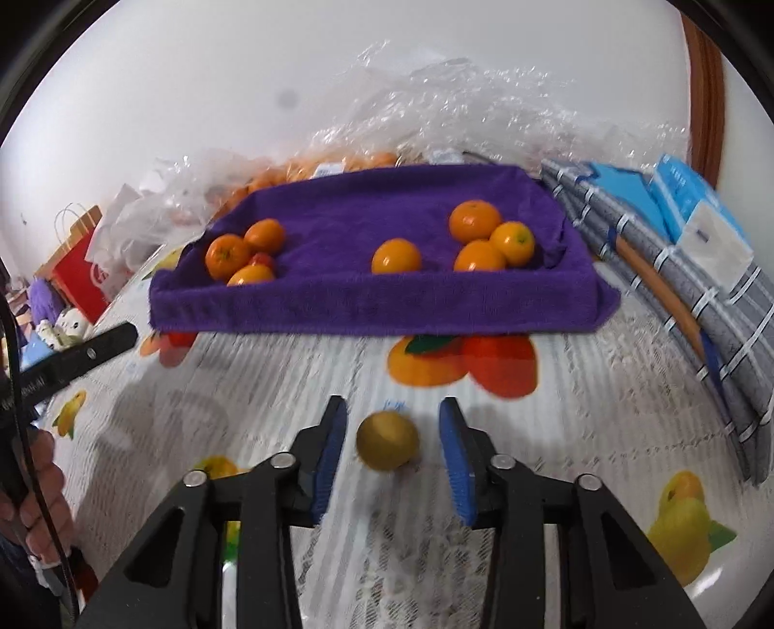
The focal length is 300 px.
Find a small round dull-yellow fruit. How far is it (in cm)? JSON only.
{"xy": [387, 441], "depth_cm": 11.1}
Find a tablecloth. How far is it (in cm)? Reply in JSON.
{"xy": [605, 411], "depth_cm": 12.1}
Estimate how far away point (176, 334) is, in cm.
21.2
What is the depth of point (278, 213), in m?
0.32
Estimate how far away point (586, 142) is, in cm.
29.2
